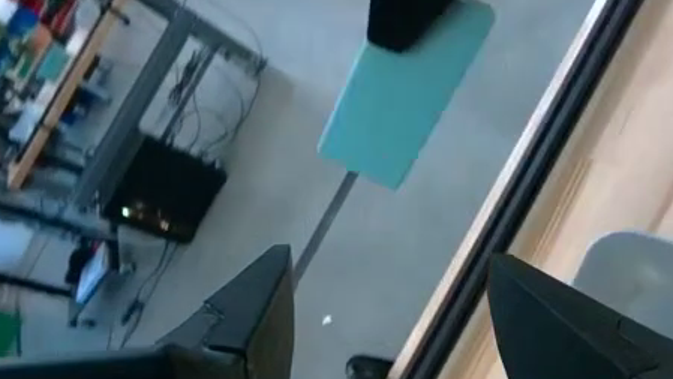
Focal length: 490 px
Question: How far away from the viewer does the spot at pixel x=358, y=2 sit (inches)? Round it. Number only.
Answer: 99

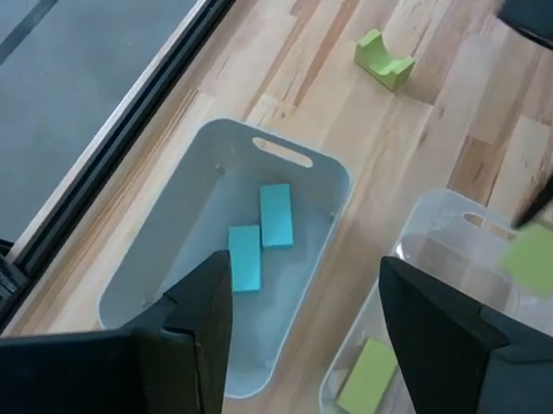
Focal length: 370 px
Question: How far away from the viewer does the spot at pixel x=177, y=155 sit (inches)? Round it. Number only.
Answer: 16

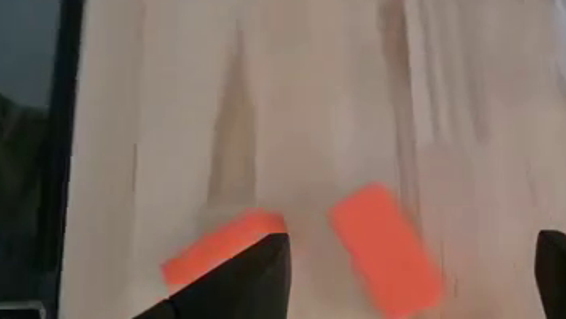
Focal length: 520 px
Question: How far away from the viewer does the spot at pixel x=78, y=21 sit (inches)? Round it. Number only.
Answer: 16

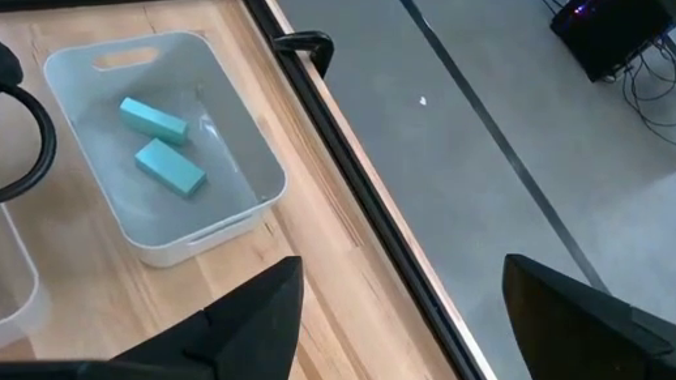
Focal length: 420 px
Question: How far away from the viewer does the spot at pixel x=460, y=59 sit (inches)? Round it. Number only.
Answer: 83

